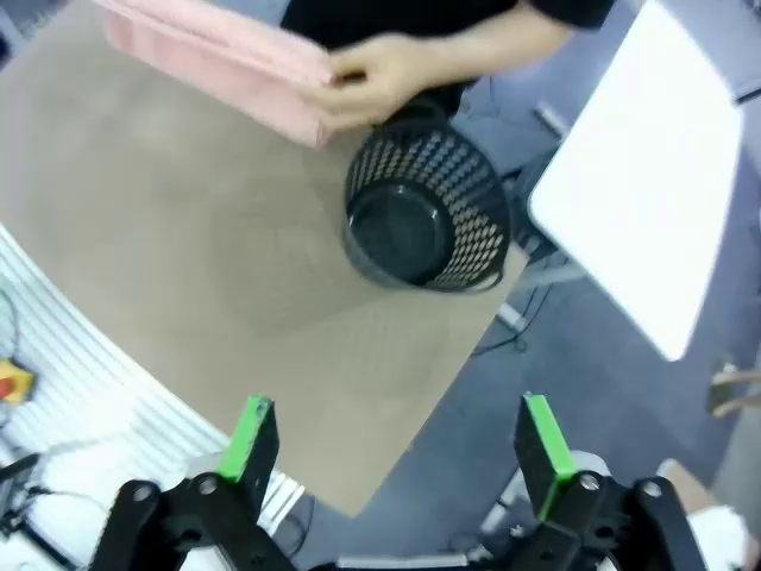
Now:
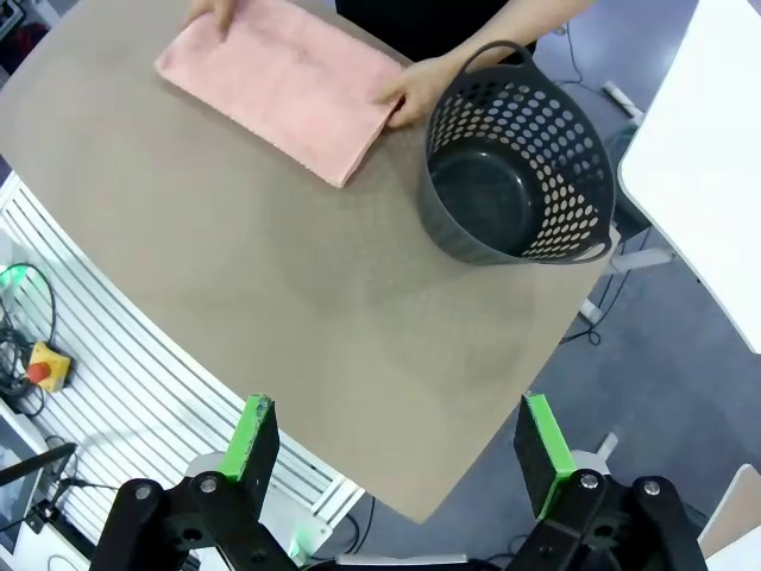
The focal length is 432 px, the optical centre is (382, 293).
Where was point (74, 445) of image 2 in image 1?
[38, 455]
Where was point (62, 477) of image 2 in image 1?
[27, 487]
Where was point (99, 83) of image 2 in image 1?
[58, 116]
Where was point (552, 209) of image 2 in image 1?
[460, 241]
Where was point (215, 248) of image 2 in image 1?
[165, 275]
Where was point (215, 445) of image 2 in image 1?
[169, 452]
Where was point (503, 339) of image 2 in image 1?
[419, 353]
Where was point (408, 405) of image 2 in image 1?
[336, 411]
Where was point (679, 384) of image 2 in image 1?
[606, 388]
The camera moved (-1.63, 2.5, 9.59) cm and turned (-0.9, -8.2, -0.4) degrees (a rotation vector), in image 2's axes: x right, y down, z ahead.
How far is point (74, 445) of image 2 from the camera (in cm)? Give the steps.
Match in image 1: (38, 455)
Lens distortion: too large to triangulate
Estimated depth ~ 66.0 cm
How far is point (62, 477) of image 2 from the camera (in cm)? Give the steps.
Match in image 1: (27, 487)
Lens distortion: too large to triangulate
Estimated depth ~ 68.3 cm
